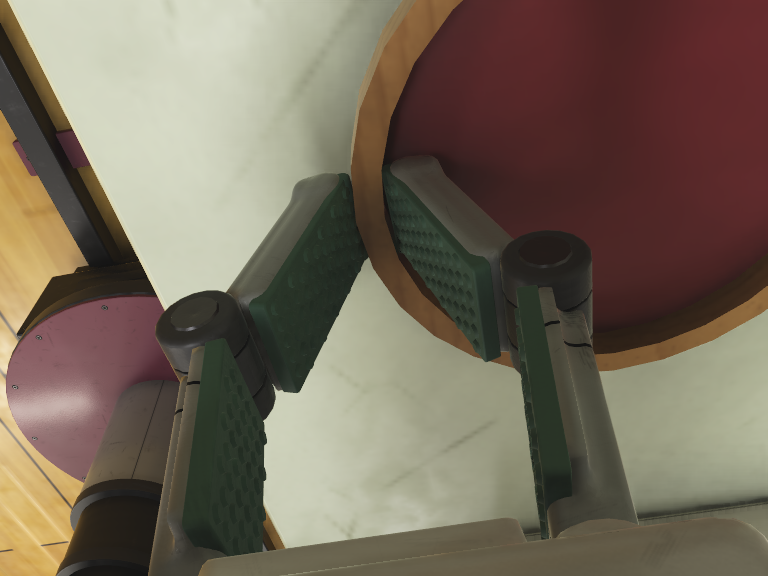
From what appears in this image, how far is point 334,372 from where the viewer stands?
0.808 ft

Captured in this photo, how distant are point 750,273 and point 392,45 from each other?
0.392 feet

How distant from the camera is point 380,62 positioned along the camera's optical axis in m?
0.135

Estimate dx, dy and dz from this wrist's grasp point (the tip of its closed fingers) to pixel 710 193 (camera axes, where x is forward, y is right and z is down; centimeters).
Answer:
(1.0, 8.6, -1.0)

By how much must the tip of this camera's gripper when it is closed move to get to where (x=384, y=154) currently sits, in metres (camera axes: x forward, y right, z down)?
(0.000, 0.002, -0.018)

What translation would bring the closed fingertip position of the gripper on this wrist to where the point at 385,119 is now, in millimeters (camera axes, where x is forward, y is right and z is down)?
(-15, 2, -22)

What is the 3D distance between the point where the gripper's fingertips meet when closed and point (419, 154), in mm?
21

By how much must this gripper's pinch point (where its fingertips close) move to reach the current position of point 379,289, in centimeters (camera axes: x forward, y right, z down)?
(6.6, 0.1, 1.5)

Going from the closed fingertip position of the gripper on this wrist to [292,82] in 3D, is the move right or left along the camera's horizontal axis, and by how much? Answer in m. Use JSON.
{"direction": "left", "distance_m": 0.023}

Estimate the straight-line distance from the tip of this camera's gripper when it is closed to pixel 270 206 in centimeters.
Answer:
5.7

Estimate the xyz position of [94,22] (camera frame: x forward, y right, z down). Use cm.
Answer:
(16.8, -7.4, -6.8)

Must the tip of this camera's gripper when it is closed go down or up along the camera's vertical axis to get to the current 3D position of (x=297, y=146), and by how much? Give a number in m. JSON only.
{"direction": "up", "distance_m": 0.027}

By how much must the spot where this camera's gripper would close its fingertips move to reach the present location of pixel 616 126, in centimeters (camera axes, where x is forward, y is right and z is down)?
(-0.2, 5.7, -2.4)

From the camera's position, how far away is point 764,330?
241 mm

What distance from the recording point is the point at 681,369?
9.91 inches

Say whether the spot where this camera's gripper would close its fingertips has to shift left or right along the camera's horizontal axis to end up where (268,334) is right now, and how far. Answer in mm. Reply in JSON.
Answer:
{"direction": "left", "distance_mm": 20}

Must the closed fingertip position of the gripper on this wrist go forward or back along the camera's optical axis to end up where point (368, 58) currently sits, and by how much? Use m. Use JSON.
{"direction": "forward", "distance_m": 0.019}

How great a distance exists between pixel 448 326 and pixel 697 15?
9.4 cm

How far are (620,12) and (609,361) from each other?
0.313ft

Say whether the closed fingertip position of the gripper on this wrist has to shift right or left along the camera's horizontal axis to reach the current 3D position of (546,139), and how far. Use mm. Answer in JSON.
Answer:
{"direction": "right", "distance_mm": 41}
